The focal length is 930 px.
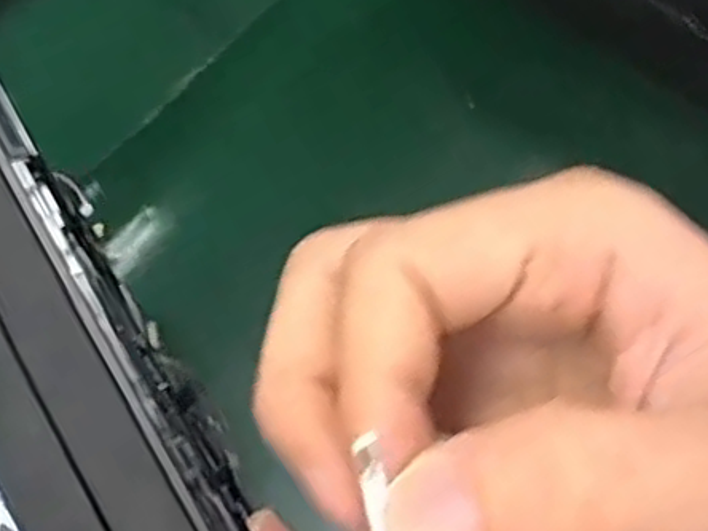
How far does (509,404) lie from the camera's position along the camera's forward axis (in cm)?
20.6

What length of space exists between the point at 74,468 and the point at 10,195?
0.048m

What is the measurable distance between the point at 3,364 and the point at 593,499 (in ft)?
0.317

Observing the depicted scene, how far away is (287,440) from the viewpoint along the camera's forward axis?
17.3 centimetres

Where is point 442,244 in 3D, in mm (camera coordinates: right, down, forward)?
(16, -4, 165)

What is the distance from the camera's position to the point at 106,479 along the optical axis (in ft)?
0.529

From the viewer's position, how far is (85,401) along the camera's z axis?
0.538ft

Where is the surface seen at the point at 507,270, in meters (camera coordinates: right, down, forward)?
(0.028, 0.001, 0.167)

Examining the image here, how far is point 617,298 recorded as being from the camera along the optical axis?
167 mm

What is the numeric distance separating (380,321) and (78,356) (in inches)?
2.01

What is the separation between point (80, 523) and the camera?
0.158 meters

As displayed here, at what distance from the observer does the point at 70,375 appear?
0.165 m

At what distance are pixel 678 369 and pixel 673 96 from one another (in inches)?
14.13

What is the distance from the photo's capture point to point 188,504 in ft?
0.538

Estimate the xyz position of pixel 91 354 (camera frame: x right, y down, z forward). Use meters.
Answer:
(-0.044, 0.014, 0.166)

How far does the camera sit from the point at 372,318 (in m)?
0.161
